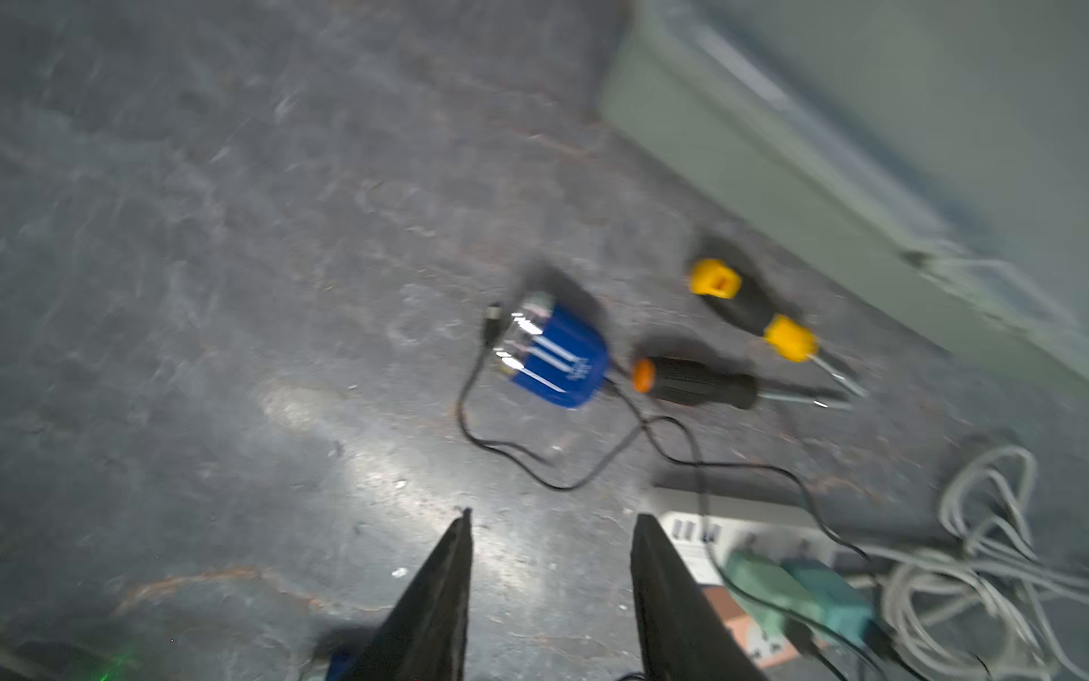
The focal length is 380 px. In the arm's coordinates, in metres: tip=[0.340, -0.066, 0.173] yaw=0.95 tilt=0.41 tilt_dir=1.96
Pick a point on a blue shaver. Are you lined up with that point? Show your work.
Blue shaver: at (560, 360)
Spot straight below the gripper: (494, 379)
Offset right in the picture ≈ 0.036 m
Offset up in the picture ≈ 0.018 m
Picture right, in the arm's axes = (cos(yaw), sin(yaw)) = (cos(0.95), sin(0.95)) = (0.582, 0.813)
Picture up, in the arm's axes = (-sin(yaw), cos(yaw)) = (-0.813, 0.582)
Move = offset right × picture right + offset up × picture up = 0.036 × (0.582, 0.813) + 0.018 × (-0.813, 0.582) = (0.006, 0.040) m
New position = tip + move = (0.340, -0.066) + (0.006, 0.040) = (0.346, -0.026) m
Length of the move = √(0.006² + 0.040²) = 0.040 m
Lined up (within 0.02 m)? 0.040 ≥ 0.02, so no
